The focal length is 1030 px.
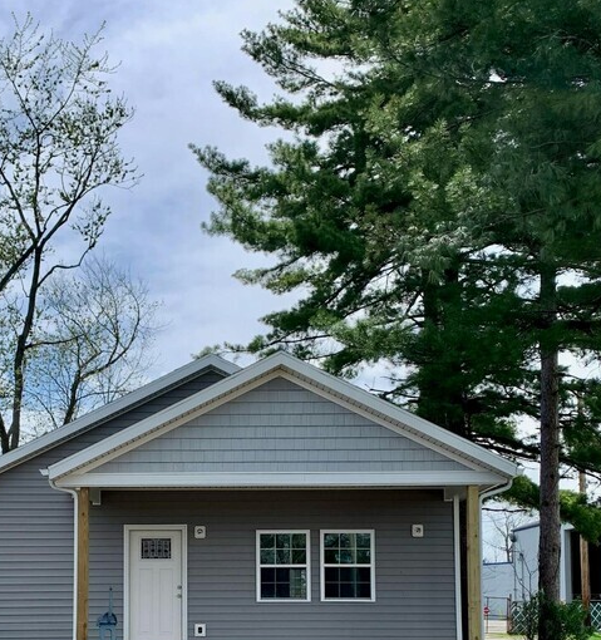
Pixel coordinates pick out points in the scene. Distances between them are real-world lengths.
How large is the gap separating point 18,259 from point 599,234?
15.9 metres

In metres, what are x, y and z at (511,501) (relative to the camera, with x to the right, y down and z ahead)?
(4.03, 3.46, 19.64)

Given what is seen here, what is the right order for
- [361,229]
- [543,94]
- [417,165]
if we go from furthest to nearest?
[361,229]
[417,165]
[543,94]

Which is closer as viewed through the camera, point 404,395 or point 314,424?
point 314,424

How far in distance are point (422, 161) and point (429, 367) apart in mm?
4247

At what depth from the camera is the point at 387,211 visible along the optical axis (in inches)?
749

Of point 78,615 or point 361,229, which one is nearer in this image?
point 78,615

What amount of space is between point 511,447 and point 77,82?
12890 mm

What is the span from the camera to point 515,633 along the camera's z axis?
25.3 m

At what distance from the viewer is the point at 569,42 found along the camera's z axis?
34.1 ft

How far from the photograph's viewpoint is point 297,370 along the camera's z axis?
14.3 meters

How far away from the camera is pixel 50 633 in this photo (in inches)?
599

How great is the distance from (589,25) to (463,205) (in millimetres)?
2488

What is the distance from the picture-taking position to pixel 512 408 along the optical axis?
725 inches

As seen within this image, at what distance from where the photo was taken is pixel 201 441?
14.1 metres

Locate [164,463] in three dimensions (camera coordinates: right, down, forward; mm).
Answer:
(-1859, 1970, 14022)

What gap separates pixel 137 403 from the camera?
16106 millimetres

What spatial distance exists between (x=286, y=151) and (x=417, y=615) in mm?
9143

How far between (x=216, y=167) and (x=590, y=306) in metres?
9.68

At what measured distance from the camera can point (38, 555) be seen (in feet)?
50.8

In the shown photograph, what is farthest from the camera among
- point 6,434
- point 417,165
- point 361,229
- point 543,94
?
point 6,434

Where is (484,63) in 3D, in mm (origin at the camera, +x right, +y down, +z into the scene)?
(1896, -2637, 10770)

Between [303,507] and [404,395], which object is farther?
[404,395]
